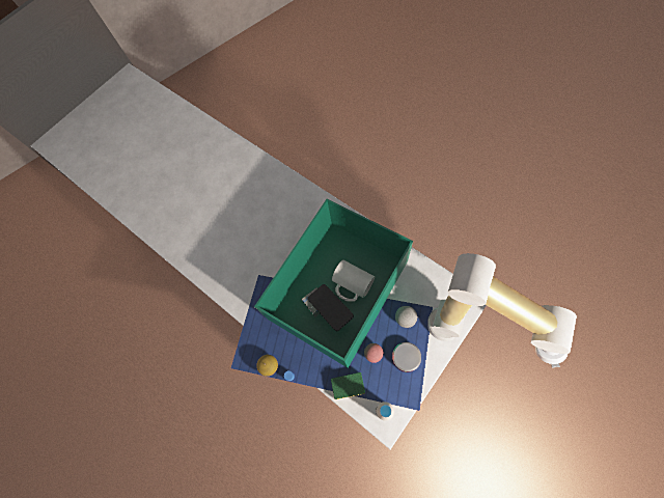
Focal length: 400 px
Question: Let me know whether the point at (x=637, y=185) is farther from the camera than 4.3 metres.
Answer: No

Question: The can seen at (x=406, y=357) or the point at (x=356, y=132), which one's closer?
Answer: The can seen at (x=406, y=357)

Question: How much distance lies between the point at (x=304, y=304) and the can seen at (x=406, y=357), point to point?
Answer: About 0.36 metres

Question: Which has the larger depth value, the ball seen at (x=374, y=353) or the point at (x=56, y=459)?
Answer: The point at (x=56, y=459)

